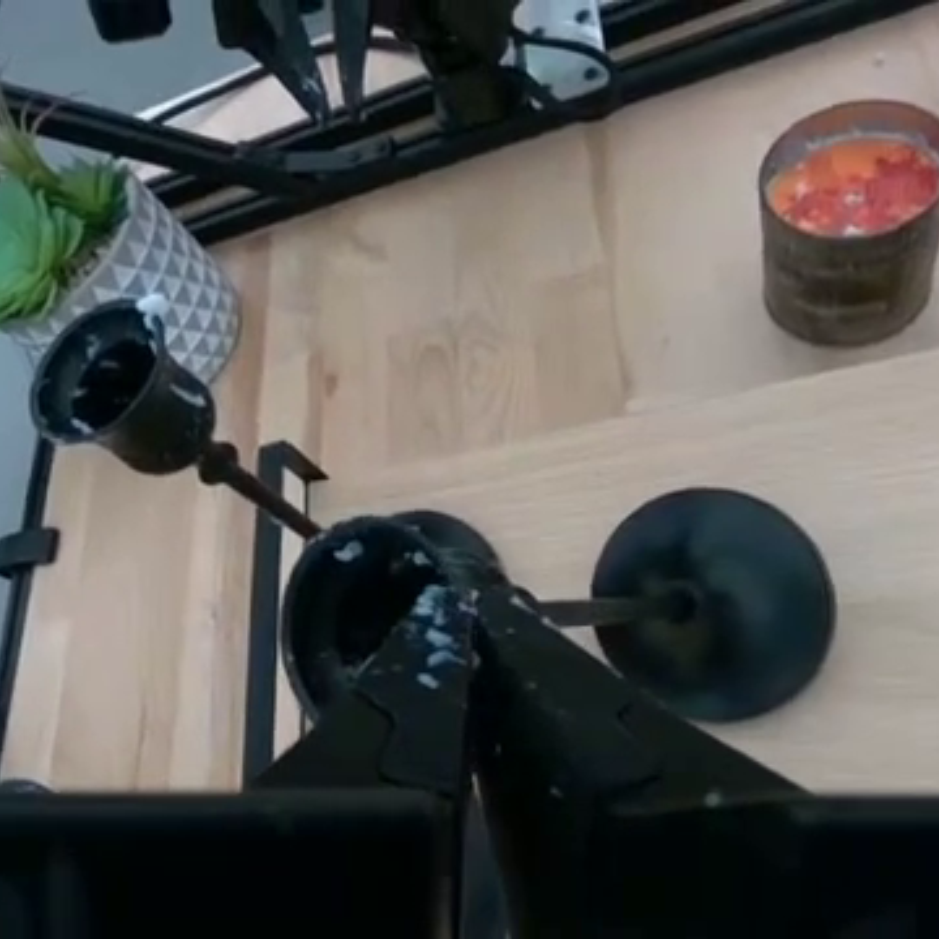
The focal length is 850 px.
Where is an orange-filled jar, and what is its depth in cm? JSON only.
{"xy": [862, 160], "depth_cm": 37.2}
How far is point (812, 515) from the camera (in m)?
0.261
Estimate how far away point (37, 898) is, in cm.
3.6
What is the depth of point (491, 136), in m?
0.566
